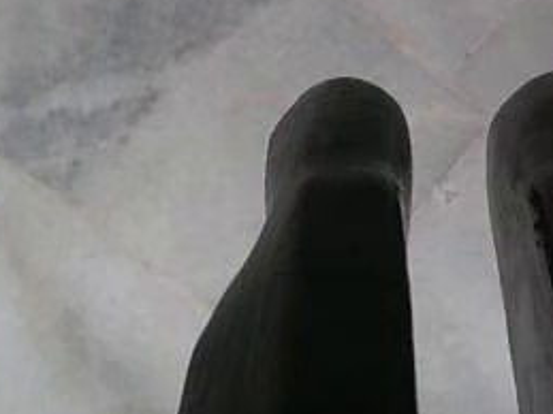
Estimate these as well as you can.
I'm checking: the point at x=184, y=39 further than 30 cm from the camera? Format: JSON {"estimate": true}
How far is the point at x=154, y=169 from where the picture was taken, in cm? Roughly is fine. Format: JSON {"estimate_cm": 64}
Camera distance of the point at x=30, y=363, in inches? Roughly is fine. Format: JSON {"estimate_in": 27}
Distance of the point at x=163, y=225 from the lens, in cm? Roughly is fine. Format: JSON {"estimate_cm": 65}
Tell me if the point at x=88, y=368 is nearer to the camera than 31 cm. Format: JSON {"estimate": false}
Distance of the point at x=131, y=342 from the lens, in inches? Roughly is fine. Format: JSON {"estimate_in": 27}
